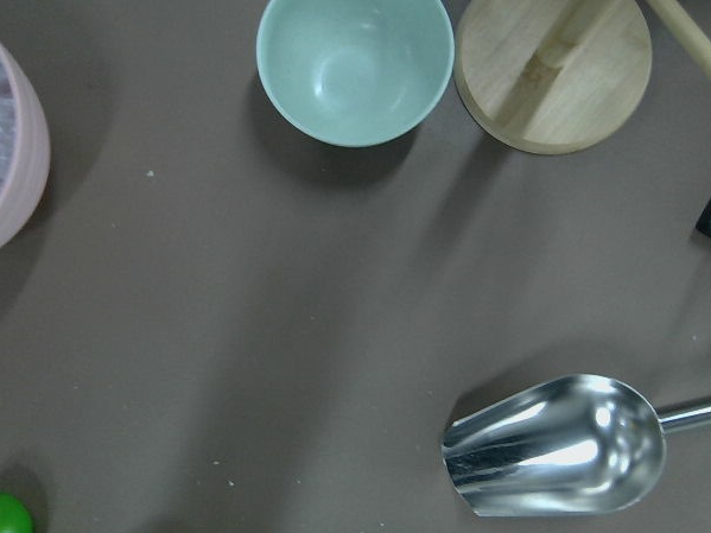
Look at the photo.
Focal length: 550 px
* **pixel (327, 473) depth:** 417 mm
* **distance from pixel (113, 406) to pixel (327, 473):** 171 mm
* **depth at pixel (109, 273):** 426 mm
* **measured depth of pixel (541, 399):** 393 mm
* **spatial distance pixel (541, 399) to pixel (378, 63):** 279 mm
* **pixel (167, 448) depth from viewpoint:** 420 mm
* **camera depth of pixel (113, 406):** 422 mm
